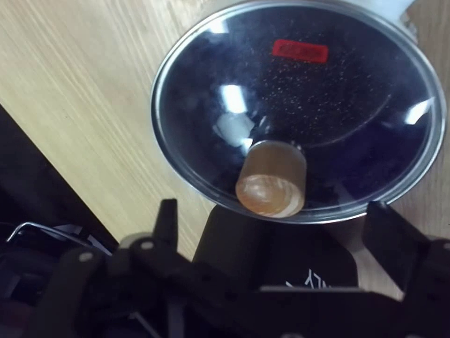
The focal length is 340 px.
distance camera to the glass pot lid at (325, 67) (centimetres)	16
